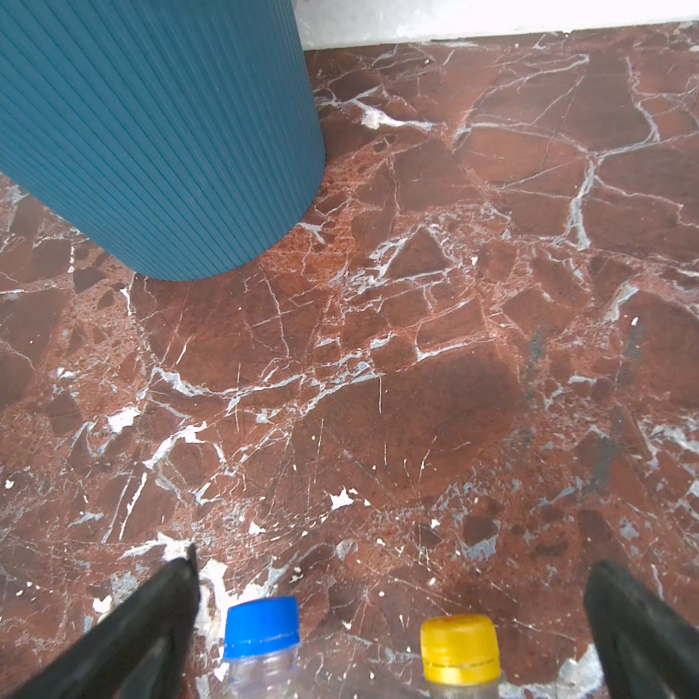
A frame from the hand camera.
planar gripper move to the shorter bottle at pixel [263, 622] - 4.8 centimeters left, then 7.6 centimeters down.
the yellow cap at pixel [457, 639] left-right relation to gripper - Right.
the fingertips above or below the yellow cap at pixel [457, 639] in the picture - Above.
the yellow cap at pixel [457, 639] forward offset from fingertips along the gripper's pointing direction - 2.5 centimeters.
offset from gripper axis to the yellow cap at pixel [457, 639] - 2.8 centimeters right, then 6.9 centimeters down.
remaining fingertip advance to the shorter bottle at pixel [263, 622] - 3.6 centimeters.
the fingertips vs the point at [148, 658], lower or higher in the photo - Higher.
